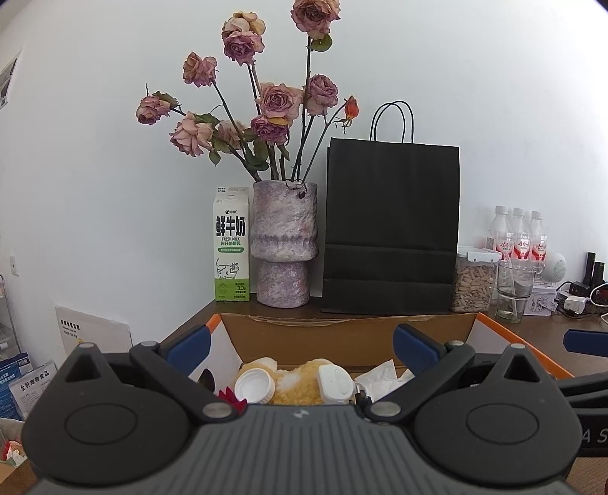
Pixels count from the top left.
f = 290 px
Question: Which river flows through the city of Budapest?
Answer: The Danube

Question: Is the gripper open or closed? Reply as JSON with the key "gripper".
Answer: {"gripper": "open"}

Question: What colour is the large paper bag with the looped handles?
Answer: The paper bag is black.

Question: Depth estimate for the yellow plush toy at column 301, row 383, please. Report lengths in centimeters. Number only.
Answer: 18.3

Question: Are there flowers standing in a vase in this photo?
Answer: Yes, there are flowers standing in a vase.

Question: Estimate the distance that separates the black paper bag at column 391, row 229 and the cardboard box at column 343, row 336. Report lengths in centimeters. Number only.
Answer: 26.0

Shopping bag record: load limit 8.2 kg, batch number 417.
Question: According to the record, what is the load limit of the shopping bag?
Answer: 8.2 kg

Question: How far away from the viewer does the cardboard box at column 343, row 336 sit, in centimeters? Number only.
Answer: 31.8

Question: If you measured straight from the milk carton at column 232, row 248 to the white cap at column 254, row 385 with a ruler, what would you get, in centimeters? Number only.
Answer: 40.0

